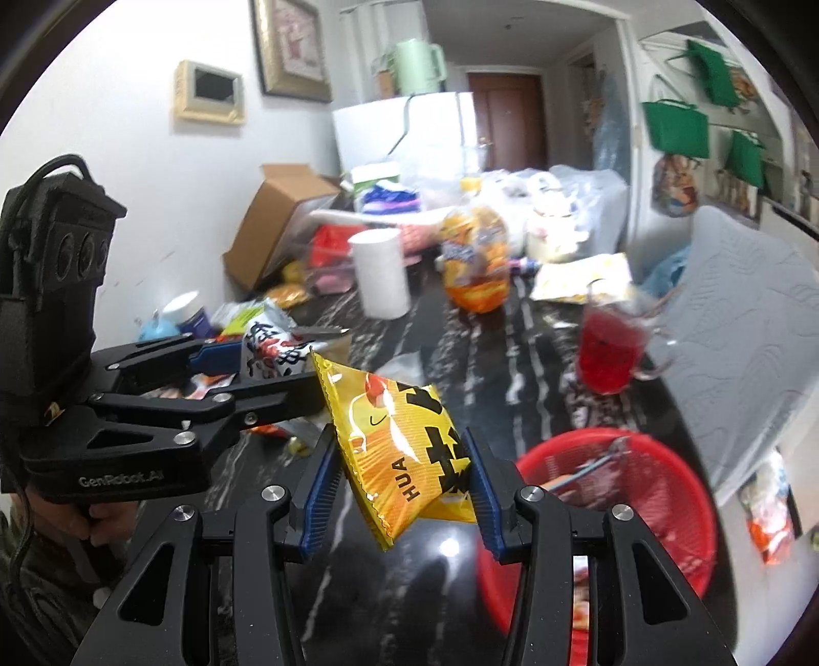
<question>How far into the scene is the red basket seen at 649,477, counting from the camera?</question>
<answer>I'd estimate 17.6 cm.</answer>
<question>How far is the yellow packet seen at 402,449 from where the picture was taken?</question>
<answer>Depth: 9.3 cm.</answer>
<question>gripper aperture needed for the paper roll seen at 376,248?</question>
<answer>Close to 7.4 cm.</answer>
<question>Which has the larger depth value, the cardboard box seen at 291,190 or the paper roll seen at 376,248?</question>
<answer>The cardboard box is the more distant one.</answer>
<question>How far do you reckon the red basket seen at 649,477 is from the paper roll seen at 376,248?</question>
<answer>That's roughly 42.0 cm.</answer>
